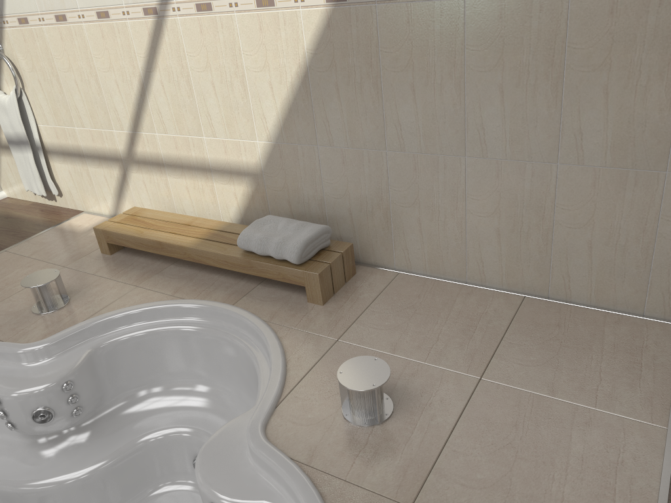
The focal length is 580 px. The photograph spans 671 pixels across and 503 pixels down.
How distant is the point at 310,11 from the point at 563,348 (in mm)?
1418

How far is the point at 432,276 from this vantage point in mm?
2286

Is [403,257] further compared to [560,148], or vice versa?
[403,257]

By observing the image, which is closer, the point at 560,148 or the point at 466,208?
the point at 560,148

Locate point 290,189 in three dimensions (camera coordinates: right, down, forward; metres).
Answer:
(-0.19, -0.26, 2.47)

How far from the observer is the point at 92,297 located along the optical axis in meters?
2.44

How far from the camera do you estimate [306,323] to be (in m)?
2.09

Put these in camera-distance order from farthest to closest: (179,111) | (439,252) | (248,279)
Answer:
(179,111) > (248,279) > (439,252)

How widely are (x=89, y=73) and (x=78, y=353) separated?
1413mm

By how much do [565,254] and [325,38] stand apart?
112 cm

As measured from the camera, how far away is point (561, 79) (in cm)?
172

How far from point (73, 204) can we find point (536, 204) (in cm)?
264

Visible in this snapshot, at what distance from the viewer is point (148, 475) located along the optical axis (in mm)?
2269

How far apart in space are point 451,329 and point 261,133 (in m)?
1.12

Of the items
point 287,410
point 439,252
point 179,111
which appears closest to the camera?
point 287,410

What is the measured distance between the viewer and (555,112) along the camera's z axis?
1.77 meters

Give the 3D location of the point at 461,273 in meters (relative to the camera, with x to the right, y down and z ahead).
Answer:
(0.48, 0.08, 2.21)

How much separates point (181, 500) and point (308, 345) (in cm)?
86

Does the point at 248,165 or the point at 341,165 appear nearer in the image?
the point at 341,165

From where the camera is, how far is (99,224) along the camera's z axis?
278cm

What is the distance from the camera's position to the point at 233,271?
8.23ft

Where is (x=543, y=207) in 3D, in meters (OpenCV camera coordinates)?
(0.69, -0.15, 1.93)

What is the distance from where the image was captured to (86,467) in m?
2.13
